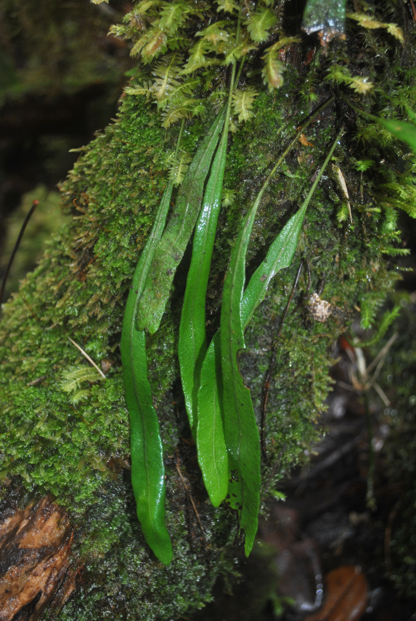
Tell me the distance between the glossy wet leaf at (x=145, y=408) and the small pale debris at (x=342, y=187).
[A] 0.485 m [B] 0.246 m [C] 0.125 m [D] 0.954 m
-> [C] 0.125 m
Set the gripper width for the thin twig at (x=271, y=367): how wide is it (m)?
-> 0.002 m
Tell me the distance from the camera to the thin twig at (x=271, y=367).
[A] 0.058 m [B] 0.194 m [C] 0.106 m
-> [B] 0.194 m
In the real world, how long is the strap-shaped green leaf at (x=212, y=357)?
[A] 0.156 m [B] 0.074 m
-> [A] 0.156 m
